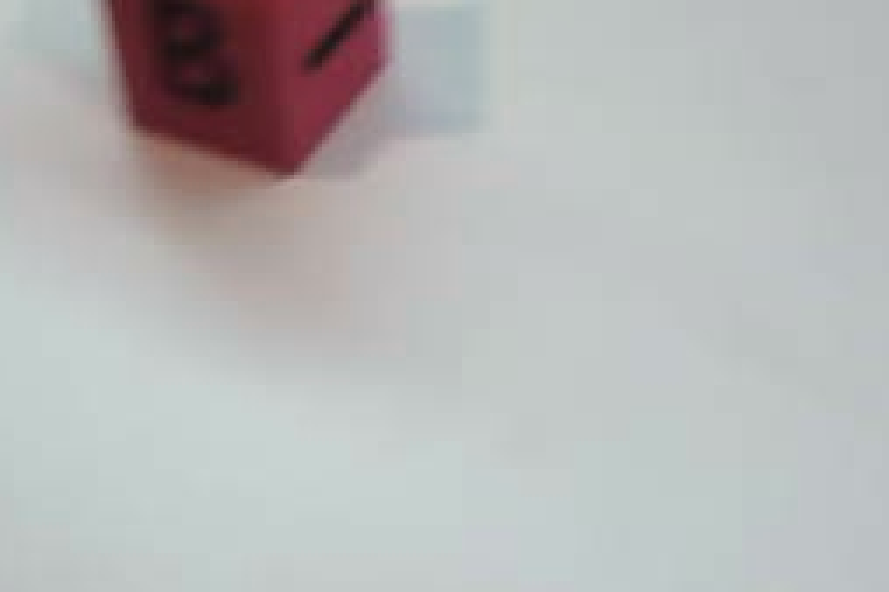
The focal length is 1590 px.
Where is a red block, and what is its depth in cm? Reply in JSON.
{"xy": [243, 57], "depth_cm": 36.3}
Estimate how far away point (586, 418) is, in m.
0.321
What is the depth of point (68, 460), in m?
0.328
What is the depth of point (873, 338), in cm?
32.7
